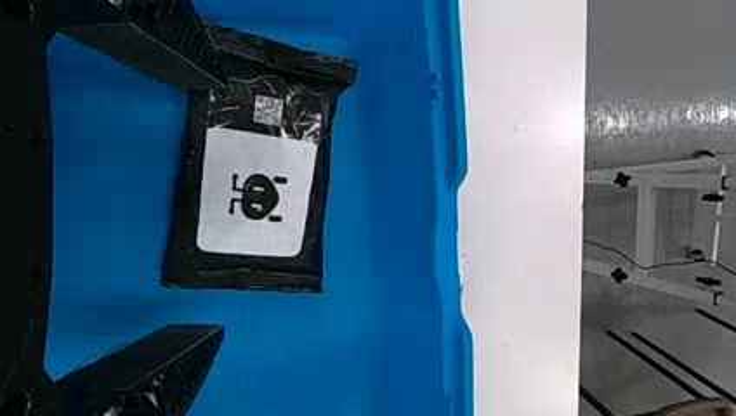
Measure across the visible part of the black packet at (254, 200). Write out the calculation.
True size ≈ 13.5 cm
Edge pixels: (240, 289), (279, 44)
Size in the image = √((279 - 240)² + (289 - 44)²) = 248 px
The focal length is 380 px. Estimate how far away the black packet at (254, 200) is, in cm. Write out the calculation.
Depth = focal length · true size / size in the image = 380 · 13.5 / 248 = 20.7 cm
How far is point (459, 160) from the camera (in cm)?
19.1
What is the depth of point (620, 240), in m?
1.532
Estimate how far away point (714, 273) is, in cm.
183.0
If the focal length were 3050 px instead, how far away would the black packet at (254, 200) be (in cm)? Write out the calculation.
Depth = focal length · true size / size in the image = 3050 · 13.5 / 248 = 166.0 cm
